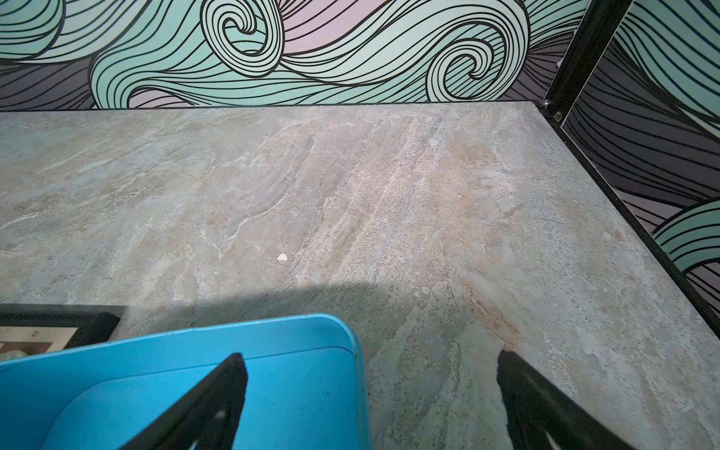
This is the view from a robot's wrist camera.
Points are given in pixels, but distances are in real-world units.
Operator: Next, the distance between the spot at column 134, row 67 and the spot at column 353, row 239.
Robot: 17.8 inches.
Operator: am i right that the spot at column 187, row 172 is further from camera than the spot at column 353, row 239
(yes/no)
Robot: Yes.
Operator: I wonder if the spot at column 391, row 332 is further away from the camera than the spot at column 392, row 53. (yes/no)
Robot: No.
